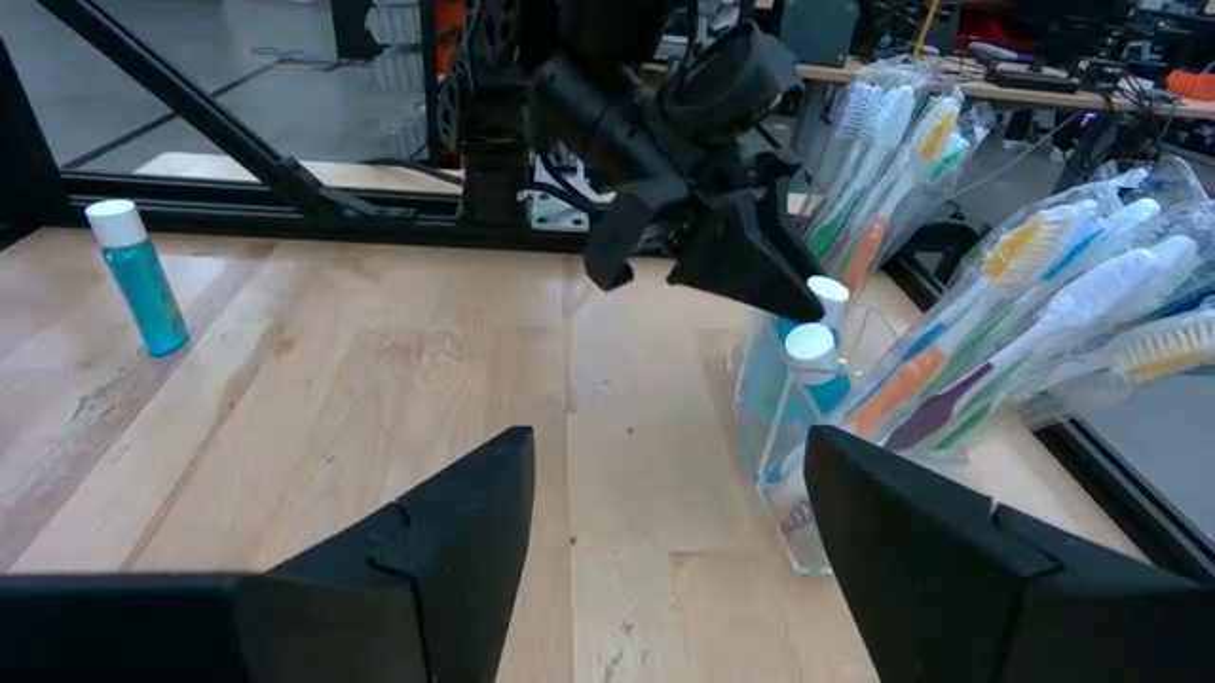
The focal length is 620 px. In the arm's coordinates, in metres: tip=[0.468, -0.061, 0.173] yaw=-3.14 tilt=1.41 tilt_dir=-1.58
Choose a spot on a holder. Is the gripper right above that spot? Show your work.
Holder: pixel (788, 437)
Going straight down, the gripper lands: below the picture
Offset right in the picture ≈ 0.086 m
Offset up in the picture ≈ 0.151 m
Picture right, in the arm's axes = (cos(yaw), sin(yaw)) = (cos(-3.14), sin(-3.14)) = (-1.000, -0.002)
Picture up, in the arm's axes = (-sin(yaw), cos(yaw)) = (0.002, -1.000)
Move = offset right * picture right + offset up * picture up = 0.086 * (-1.000, -0.002) + 0.151 * (0.002, -1.000) = (-0.086, -0.151) m
Goal = tip + move = (0.468, -0.061) + (-0.086, -0.151) = (0.382, -0.212) m
Distance to move = sqrt((-0.086)^2 + (-0.151)^2) = 0.174 m
Lined up (within 0.02 m)? 0.174 >= 0.02, so no
